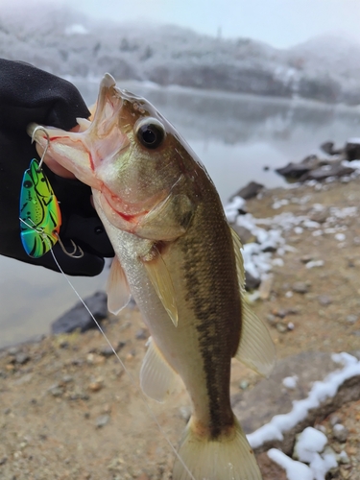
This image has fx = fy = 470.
approx. length of the lure treble hook located at <45, 148> (cm): 2.6
distance from camera to the fishing lure located at <40, 211> (cm): 30.0
the lure treble hook located at <45, 148> distance from the fishing lure located at <40, 211> (cm): 4.9
